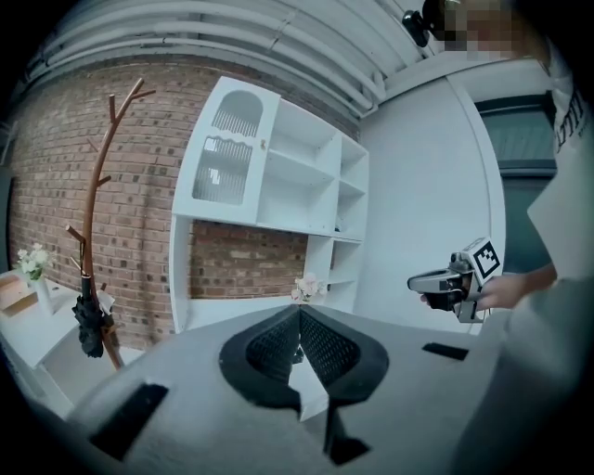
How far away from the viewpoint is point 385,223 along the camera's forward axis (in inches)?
42.02

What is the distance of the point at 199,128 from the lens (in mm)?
373

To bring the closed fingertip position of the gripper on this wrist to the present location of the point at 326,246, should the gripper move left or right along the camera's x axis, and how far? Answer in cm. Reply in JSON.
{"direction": "right", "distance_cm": 15.1}

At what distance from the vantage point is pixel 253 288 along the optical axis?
2.790 ft

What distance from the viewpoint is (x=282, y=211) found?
0.828 meters

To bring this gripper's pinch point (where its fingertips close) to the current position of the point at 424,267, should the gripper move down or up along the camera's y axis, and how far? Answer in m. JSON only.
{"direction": "down", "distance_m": 0.164}

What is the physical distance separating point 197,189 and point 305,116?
0.666m

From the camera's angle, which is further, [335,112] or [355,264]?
[335,112]

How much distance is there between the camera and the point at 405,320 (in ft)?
2.662

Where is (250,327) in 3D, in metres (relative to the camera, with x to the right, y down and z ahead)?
(-0.028, 0.053, 0.072)

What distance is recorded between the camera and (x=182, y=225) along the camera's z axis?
0.471m

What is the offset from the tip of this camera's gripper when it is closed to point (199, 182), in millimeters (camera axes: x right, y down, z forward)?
(-344, -241, 296)

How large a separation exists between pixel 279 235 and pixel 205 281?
535mm

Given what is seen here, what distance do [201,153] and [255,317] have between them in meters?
0.559

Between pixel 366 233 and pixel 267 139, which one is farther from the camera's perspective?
pixel 366 233

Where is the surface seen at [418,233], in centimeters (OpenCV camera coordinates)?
(88.3, -2.6, 84.1)

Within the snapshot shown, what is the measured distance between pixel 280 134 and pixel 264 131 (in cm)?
36.2

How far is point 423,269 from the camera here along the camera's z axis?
2.555 ft

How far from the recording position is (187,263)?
2.144 feet

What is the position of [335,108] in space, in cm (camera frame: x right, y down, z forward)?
(39.4, -133.3, 112.0)

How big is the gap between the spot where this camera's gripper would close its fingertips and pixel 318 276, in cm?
71.1

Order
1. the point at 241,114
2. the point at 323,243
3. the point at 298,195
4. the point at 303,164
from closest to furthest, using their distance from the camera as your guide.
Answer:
the point at 241,114
the point at 303,164
the point at 323,243
the point at 298,195

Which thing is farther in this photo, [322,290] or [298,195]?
[298,195]

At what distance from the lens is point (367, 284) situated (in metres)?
1.138

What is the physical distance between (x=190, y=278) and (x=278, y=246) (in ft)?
1.863

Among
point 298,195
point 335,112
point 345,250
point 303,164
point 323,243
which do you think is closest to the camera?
point 303,164

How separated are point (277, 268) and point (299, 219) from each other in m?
0.358
